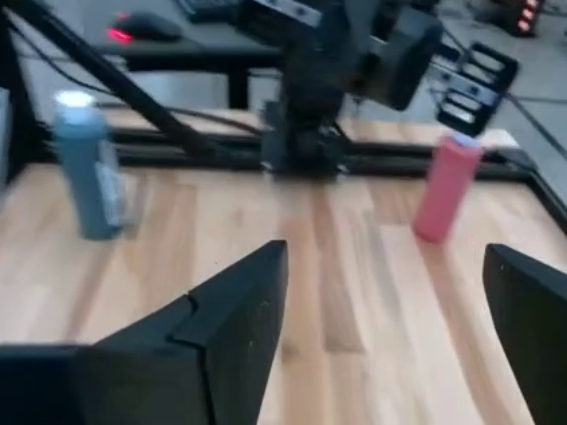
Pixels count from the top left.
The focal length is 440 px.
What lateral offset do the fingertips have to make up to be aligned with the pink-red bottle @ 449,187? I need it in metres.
right 0.111

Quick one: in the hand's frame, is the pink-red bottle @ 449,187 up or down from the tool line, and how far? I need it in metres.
down 0.126

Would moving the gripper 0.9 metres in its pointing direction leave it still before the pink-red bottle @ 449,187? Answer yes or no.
No

